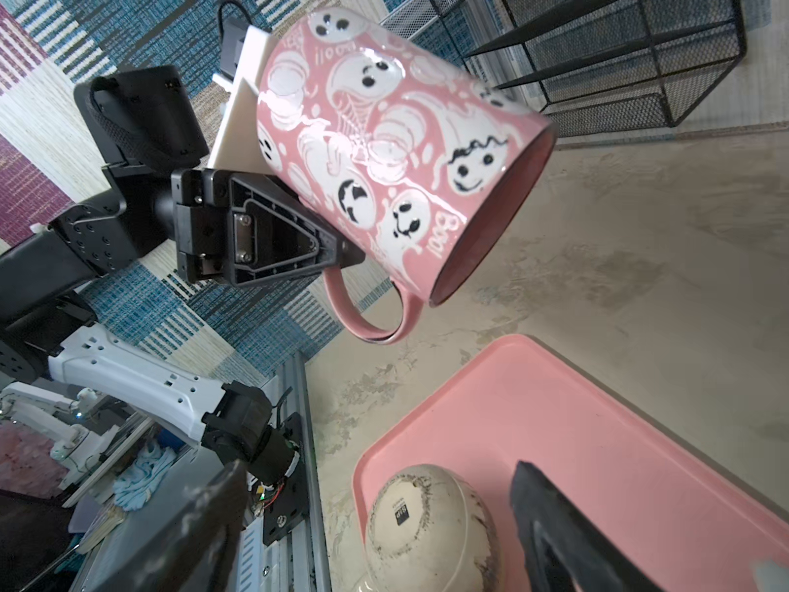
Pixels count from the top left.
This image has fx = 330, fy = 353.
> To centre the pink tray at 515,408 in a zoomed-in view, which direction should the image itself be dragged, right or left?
left
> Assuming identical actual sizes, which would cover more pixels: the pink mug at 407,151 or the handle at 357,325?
the pink mug
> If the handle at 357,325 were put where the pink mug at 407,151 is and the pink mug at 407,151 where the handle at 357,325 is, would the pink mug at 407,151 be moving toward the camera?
no
